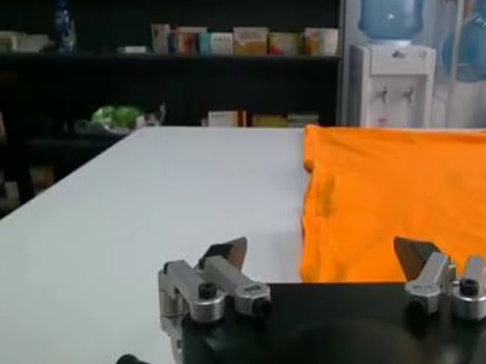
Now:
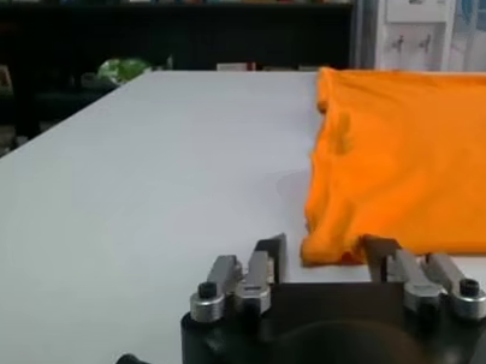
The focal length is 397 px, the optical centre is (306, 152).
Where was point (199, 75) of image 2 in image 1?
[191, 131]
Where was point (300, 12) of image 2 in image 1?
[289, 64]
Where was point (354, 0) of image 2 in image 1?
[340, 53]
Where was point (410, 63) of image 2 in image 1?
[395, 112]
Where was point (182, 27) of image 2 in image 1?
[175, 76]
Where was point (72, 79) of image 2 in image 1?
[65, 126]
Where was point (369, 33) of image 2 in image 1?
[355, 83]
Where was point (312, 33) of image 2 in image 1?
[300, 82]
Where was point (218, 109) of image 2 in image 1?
[210, 167]
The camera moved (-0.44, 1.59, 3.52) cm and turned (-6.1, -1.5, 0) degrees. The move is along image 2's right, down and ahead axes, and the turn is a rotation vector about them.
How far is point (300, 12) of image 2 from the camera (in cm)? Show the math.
Same point in image 1: (289, 64)
Lens distortion: small
Corrected for the turn = (289, 64) rotated by (6.1, 1.5, 0) degrees = (299, 18)
Disparity in y = 18 - 12 = 6 px, too small to triangulate
Depth ~ 177.6 cm
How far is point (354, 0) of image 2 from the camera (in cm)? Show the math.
Same point in image 1: (340, 53)
Lens distortion: small
Corrected for the turn = (340, 53) rotated by (6.1, 1.5, 0) degrees = (352, 6)
Disparity in y = 6 - 0 = 6 px, too small to triangulate
Depth ~ 156.9 cm
